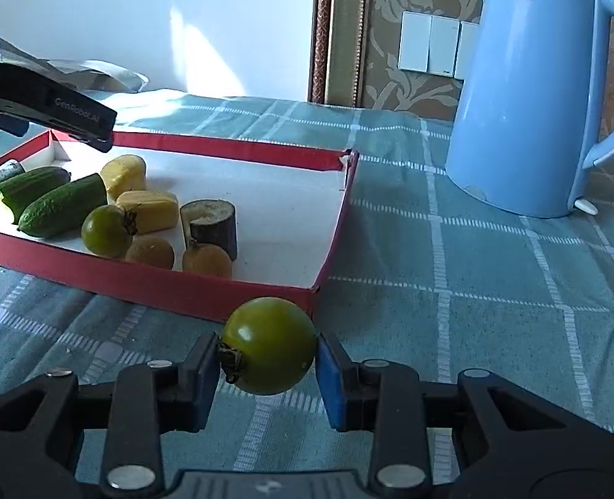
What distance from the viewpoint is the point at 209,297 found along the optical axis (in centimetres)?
24.3

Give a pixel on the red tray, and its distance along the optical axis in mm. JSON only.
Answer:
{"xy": [155, 281], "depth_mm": 244}

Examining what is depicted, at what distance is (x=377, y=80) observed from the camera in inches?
26.16

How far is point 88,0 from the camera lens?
0.73m

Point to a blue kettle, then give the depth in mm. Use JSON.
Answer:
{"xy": [527, 88], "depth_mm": 359}

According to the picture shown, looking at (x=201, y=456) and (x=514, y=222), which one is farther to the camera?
(x=514, y=222)

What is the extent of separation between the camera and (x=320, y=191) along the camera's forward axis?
1.273 feet

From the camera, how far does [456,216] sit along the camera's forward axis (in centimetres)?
38.7

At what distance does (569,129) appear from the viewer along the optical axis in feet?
1.18

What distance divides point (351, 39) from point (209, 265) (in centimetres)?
50.4

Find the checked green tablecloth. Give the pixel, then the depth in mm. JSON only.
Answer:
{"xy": [517, 290], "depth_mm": 301}

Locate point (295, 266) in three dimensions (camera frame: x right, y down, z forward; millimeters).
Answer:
(-8, 11, 303)

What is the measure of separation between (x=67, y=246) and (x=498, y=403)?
0.30m

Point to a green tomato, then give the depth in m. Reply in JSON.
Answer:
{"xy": [107, 230], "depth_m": 0.277}

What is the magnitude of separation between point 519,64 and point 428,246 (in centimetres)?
18.9

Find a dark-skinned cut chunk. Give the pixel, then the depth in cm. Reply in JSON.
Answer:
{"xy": [211, 221], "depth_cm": 27.9}

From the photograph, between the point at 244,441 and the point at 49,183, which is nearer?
the point at 244,441

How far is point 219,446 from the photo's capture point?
7.51 inches

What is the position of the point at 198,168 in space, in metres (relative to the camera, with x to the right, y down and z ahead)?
(-0.098, -0.073, 0.403)

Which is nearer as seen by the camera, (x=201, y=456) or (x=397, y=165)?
(x=201, y=456)

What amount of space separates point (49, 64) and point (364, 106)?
51.1 centimetres

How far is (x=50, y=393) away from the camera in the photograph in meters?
0.07
